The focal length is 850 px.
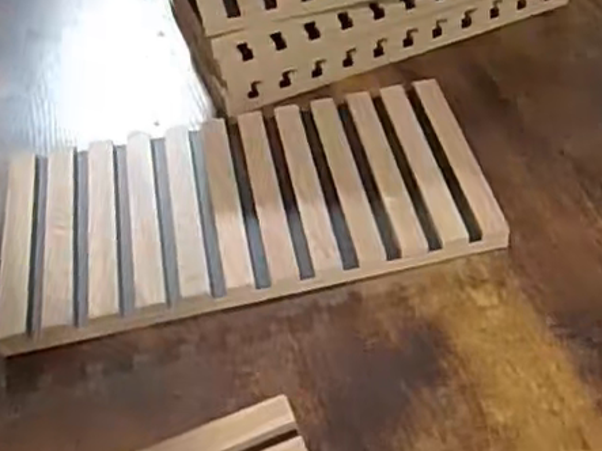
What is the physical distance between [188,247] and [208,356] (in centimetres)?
8.4

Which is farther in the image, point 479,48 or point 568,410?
point 479,48

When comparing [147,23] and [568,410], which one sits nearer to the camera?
[568,410]

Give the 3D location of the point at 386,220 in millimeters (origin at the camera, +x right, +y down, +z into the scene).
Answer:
(66, -4, 644)

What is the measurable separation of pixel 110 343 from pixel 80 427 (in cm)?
6.0

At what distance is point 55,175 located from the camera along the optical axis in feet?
2.443

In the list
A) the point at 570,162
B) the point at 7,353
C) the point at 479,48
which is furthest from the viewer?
the point at 479,48

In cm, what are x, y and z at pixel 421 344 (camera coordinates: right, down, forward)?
(8.4, 8.1, 59.2)

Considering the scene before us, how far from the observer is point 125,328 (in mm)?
621

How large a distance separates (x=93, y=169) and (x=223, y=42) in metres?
0.154

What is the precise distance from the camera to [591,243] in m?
0.640

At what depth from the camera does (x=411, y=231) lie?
64.2 centimetres

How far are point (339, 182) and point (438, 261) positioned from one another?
100 millimetres

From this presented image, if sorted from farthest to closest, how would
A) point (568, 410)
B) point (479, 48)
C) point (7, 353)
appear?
point (479, 48), point (7, 353), point (568, 410)

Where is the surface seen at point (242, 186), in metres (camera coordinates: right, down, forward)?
(-0.046, -0.032, 0.698)

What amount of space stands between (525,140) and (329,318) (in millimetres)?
247

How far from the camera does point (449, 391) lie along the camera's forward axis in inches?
22.27

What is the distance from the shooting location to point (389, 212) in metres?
0.648

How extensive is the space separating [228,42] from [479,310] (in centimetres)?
30.6

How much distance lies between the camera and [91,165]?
2.423 ft

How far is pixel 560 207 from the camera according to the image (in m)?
0.670

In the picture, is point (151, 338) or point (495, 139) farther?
point (495, 139)

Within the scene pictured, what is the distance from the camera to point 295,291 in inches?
24.40
